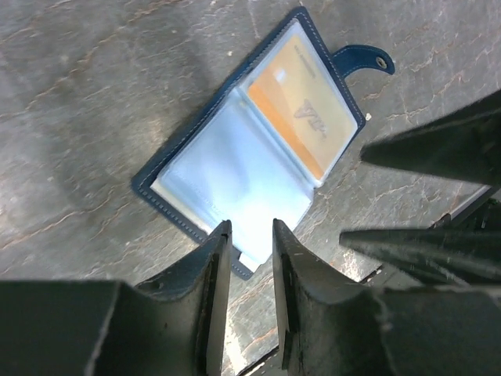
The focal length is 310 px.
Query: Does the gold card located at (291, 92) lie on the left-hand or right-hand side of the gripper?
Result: Right
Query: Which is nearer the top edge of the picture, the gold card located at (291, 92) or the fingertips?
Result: The gold card located at (291, 92)
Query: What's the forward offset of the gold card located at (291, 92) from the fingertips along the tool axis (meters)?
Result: ~0.095 meters
